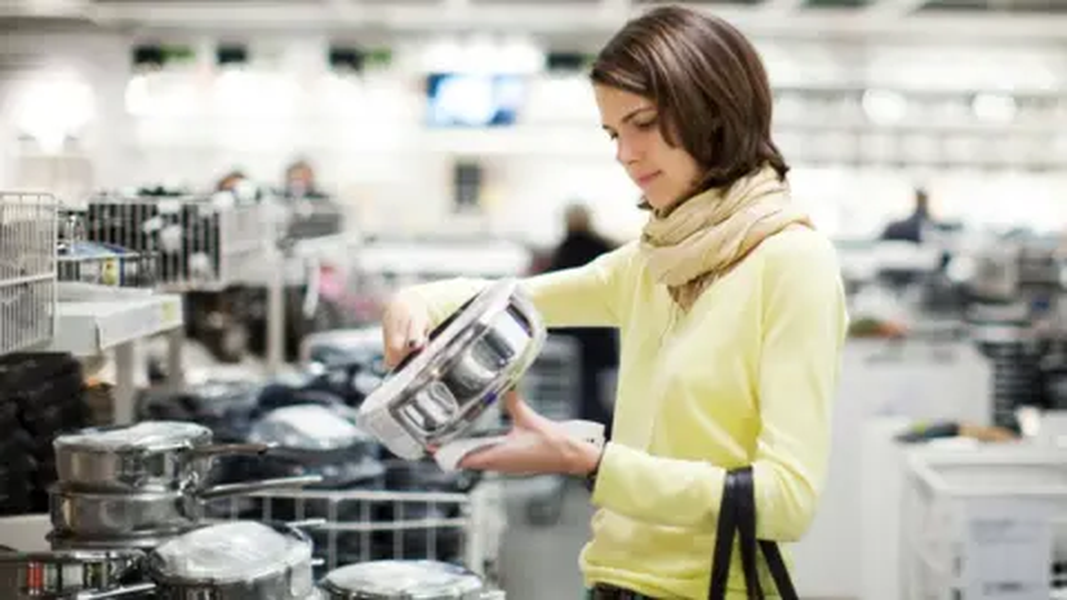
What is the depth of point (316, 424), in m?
2.65
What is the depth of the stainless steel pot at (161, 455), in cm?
196.2
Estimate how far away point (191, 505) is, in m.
1.97
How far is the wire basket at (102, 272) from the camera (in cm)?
252.1
